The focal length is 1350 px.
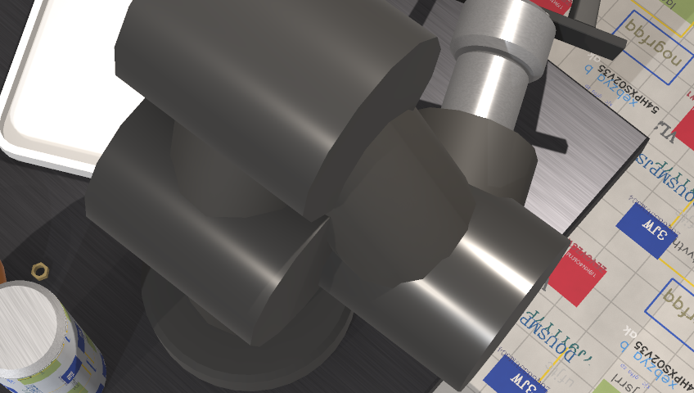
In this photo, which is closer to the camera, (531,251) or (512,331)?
(531,251)

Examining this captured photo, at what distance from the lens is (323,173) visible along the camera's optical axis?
57.4 centimetres

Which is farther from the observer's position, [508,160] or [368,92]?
[508,160]

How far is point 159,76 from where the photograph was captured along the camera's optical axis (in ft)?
1.920

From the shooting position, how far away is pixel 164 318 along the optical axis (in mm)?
809

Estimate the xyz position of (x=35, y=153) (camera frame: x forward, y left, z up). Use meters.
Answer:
(0.866, 0.200, 0.028)

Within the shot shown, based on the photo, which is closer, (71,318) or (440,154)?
(440,154)

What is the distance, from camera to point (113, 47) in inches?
35.47

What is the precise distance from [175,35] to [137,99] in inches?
12.71

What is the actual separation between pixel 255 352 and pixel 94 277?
0.409 feet

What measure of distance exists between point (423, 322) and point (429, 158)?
89 millimetres

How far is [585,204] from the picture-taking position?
869 millimetres

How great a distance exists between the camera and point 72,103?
88.8cm

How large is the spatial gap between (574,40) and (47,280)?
359mm

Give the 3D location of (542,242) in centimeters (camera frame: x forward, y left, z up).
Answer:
(68.5, -9.9, -2.4)

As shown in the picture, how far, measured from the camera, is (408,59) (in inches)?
22.59

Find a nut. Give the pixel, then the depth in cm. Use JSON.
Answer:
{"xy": [36, 268], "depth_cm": 85.2}

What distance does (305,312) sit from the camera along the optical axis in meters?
0.810
